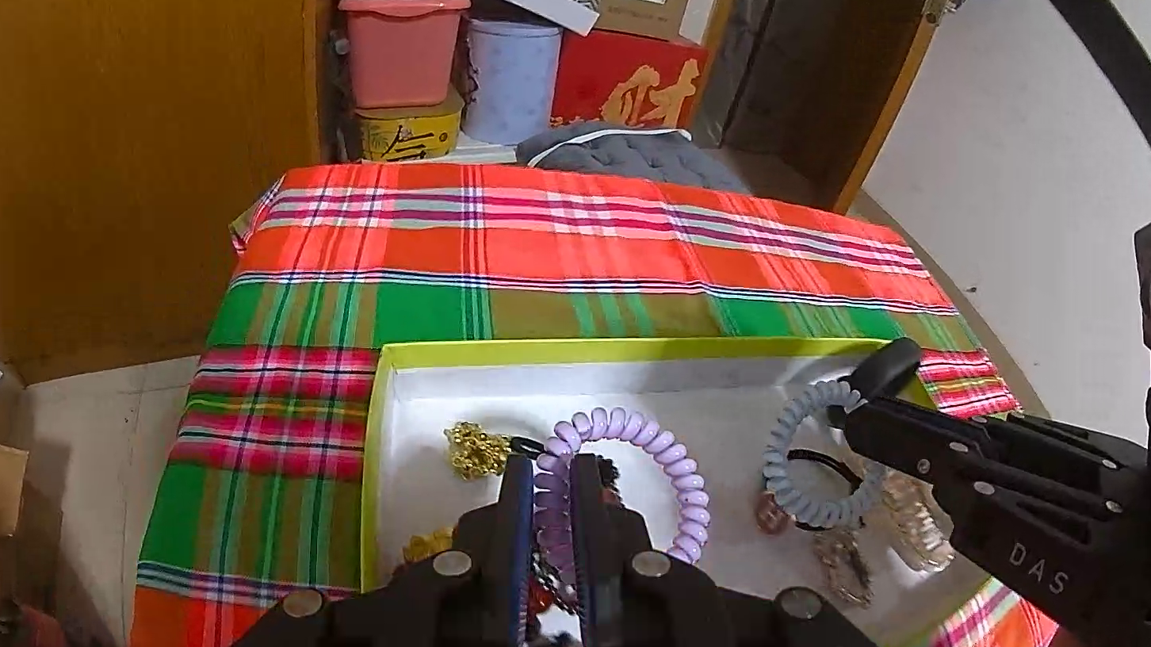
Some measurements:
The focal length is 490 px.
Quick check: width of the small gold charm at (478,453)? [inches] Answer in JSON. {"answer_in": 0.9}
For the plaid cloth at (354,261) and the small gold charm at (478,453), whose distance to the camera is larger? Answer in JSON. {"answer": "plaid cloth"}
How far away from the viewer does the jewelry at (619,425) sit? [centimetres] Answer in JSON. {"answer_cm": 13.6}
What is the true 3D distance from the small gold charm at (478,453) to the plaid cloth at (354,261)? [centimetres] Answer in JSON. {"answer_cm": 13.4}
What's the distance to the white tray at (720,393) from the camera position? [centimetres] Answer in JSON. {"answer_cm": 22.8}
